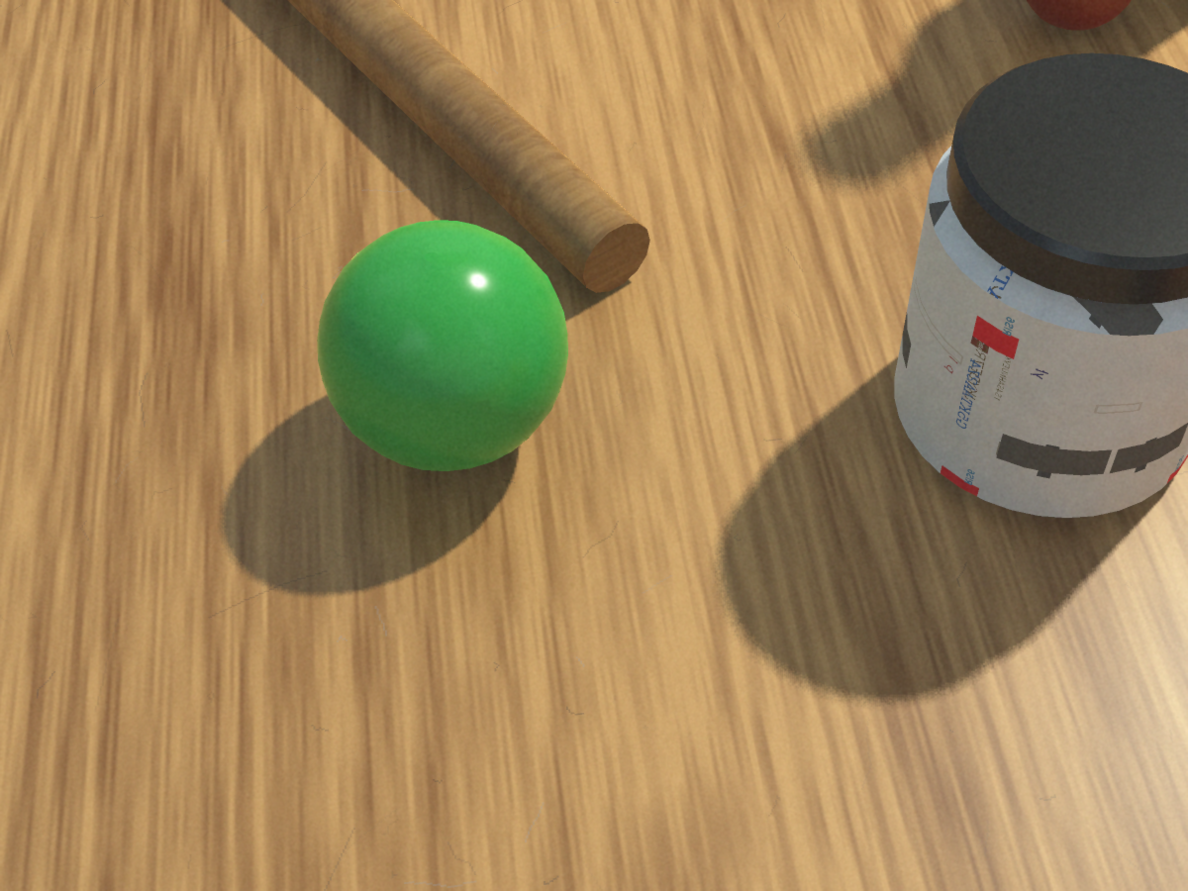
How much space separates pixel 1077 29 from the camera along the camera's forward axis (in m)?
0.564

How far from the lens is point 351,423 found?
429 millimetres

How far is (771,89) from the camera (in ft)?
1.829

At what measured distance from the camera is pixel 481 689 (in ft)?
1.359

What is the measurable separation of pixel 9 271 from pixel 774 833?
292mm

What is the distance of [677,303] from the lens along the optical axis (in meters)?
0.496

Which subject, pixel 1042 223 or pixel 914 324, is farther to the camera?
pixel 914 324

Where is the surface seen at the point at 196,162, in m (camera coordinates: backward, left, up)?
(-0.540, 0.130, 0.092)

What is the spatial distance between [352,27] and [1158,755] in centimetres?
33.9

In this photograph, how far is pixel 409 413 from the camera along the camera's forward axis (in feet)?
1.361

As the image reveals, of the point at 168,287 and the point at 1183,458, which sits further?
the point at 168,287

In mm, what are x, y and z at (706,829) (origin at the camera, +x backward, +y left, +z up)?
(-389, -26, -90)

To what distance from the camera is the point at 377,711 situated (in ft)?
1.348

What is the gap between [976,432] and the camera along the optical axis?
0.424 meters

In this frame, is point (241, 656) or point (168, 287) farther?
point (168, 287)

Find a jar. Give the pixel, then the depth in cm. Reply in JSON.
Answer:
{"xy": [1055, 290], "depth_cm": 38.1}

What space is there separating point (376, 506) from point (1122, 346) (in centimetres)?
19.8

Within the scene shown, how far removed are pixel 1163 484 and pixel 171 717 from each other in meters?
0.265
